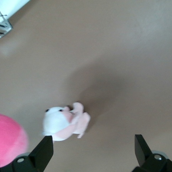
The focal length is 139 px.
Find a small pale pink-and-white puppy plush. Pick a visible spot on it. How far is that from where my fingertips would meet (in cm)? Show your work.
Where the fingertips would meet: at (93, 137), depth ≈ 16.4 cm
Small pale pink-and-white puppy plush: at (65, 123), depth ≈ 39.0 cm
Forward = object depth − fingertip depth = 39.0 − 16.4 = 22.6 cm
Right of the fingertips ≈ -9.4 cm
Down from the fingertips ≈ 4.5 cm
Distance = √(forward² + right² + down²) = √(22.6² + (-9.4)² + 4.5²) = 24.9 cm
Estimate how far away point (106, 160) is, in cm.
61.3
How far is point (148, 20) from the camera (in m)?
0.466
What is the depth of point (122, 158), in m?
0.599
